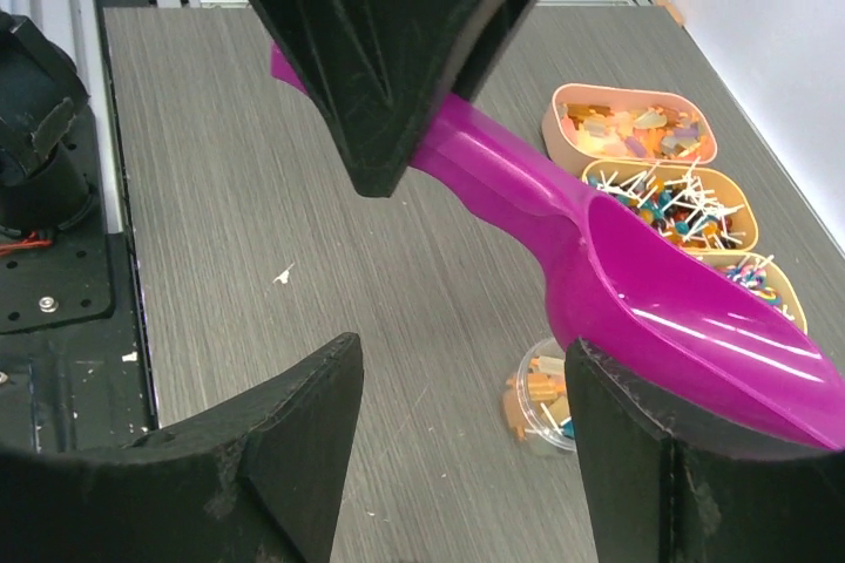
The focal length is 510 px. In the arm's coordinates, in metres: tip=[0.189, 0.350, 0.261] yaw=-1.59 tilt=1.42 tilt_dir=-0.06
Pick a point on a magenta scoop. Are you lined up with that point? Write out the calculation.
Magenta scoop: at (681, 352)
Spot straight below the gripper: (373, 486)
Offset right in the picture ≈ 0.055 m
Offset up in the picture ≈ -0.005 m (as if seen from straight overhead; perspective puts the point's pixel above the landing spot)
Picture right, in the arm's axes = (cos(yaw), sin(yaw)) = (cos(-1.59), sin(-1.59)) = (-0.019, -1.000)
Picture up, in the arm's axes = (-sin(yaw), cos(yaw)) = (1.000, -0.019)
Move = offset right × picture right + offset up × picture up = 0.055 × (-0.019, -1.000) + (-0.005) × (1.000, -0.019) = (-0.006, -0.055) m
New position = tip + move = (0.189, 0.350) + (-0.006, -0.055) = (0.183, 0.295) m
Distance to move = √((-0.006)² + (-0.055)²) = 0.055 m
Lined up (within 0.02 m)? 0.055 ≥ 0.02, so no
